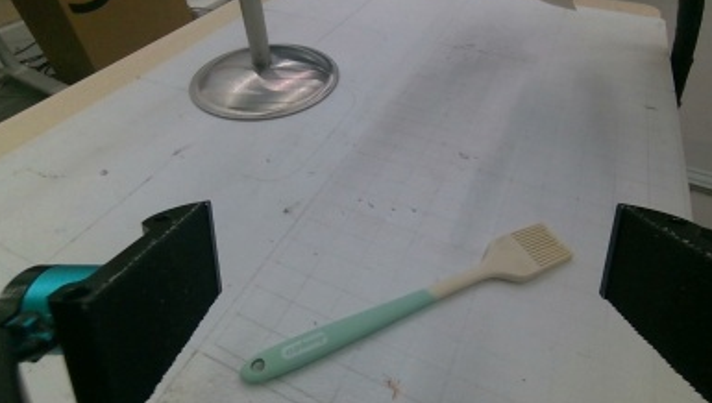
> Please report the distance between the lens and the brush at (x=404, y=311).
The brush at (x=404, y=311) appears at a camera distance of 8.9 in.
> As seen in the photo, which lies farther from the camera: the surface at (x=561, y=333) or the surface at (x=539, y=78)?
Between the surface at (x=561, y=333) and the surface at (x=539, y=78), the greater distance from the camera belongs to the surface at (x=539, y=78).
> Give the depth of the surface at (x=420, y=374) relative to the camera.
The camera's distance to the surface at (x=420, y=374) comes out to 8.0 in.
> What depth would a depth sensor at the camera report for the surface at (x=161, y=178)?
The image puts the surface at (x=161, y=178) at a depth of 12.3 in.
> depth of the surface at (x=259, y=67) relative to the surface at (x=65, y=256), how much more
The additional distance from the camera to the surface at (x=259, y=67), beyond the surface at (x=65, y=256), is 5.4 in.
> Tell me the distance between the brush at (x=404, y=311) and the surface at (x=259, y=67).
The segment joining the brush at (x=404, y=311) and the surface at (x=259, y=67) has a length of 11.4 in.
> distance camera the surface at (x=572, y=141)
In this image, the depth of the surface at (x=572, y=141) is roughly 13.0 in.
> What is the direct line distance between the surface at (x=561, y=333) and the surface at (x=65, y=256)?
The vector from the surface at (x=561, y=333) to the surface at (x=65, y=256) has a length of 11.9 in.
